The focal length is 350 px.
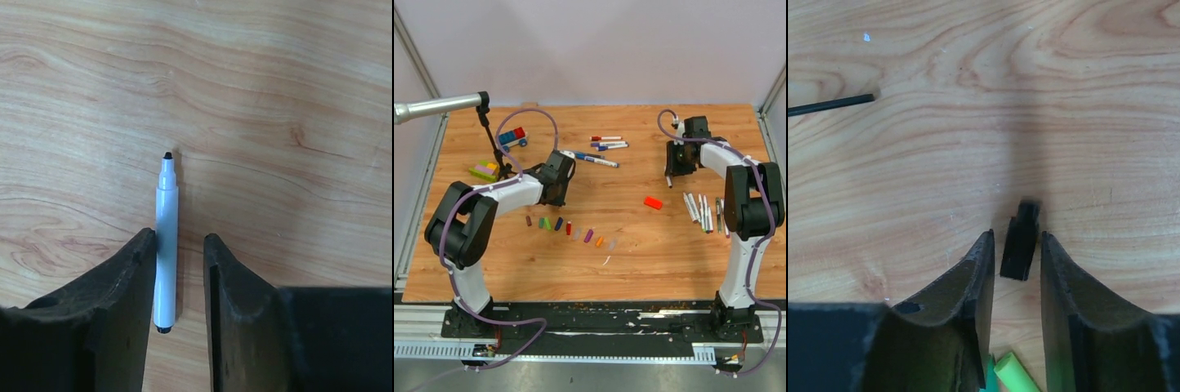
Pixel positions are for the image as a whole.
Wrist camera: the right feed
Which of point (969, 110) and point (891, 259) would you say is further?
point (891, 259)

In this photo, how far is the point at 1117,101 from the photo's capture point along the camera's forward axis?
12.9 centimetres

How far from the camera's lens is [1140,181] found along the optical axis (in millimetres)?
135

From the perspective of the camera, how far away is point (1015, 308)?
0.17 m

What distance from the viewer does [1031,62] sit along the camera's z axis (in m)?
0.13

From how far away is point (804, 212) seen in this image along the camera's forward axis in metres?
0.18

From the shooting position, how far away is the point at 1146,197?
136mm

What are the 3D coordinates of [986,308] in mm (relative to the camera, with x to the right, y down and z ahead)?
(1, 33, 105)

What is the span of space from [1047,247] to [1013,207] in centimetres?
3.3

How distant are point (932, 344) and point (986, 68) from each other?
0.11 meters

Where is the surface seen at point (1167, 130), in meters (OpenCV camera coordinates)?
(0.070, -0.025, 0.127)

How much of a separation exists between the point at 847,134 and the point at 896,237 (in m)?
0.05

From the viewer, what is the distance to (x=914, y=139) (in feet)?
0.50

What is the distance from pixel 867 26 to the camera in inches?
5.66

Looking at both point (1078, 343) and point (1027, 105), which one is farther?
point (1027, 105)

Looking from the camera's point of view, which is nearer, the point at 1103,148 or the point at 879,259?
the point at 1103,148

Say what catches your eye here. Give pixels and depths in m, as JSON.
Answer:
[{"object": "blurred black pen cap", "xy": [1019, 245], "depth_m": 0.148}]

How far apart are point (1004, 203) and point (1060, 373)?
8.1 cm
